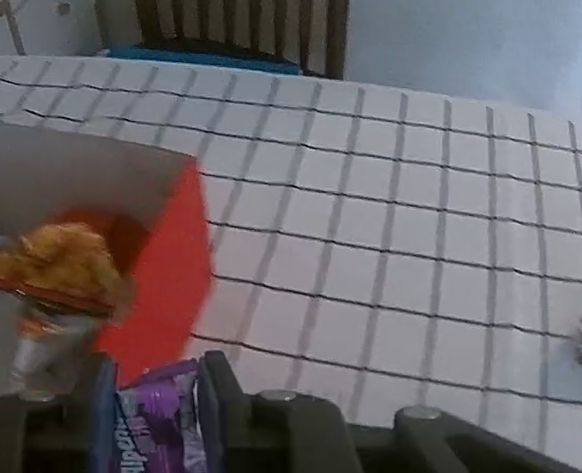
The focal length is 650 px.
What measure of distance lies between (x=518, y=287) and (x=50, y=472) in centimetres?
38.5

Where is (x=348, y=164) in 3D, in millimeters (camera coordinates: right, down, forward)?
(45, -54, 502)

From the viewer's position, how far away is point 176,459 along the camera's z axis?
0.115 meters

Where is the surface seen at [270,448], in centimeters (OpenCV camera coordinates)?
(-0.2, 3.1, 9.5)

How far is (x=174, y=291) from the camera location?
350 mm

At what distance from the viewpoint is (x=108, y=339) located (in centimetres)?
27.3

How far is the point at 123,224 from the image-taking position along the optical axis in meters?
0.386

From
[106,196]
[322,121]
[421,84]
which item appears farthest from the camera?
[421,84]

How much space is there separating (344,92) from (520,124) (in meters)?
0.156

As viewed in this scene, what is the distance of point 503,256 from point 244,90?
0.870 feet

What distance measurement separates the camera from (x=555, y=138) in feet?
1.728

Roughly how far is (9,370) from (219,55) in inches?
35.15

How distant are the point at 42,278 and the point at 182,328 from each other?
3.36 inches

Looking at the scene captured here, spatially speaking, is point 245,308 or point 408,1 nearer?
point 245,308

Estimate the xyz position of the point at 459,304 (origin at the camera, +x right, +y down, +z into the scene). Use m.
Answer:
(0.109, 0.043, 0.415)

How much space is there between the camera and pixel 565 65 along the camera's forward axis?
3.861 feet

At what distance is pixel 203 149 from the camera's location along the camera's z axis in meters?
0.514

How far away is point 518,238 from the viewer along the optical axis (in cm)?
45.3

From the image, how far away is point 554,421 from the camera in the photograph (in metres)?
0.359

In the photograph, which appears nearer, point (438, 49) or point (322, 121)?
point (322, 121)

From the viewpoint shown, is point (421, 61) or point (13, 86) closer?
point (13, 86)

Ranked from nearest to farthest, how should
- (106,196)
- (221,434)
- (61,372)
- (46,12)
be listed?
1. (221,434)
2. (61,372)
3. (106,196)
4. (46,12)

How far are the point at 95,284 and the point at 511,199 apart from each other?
0.307m
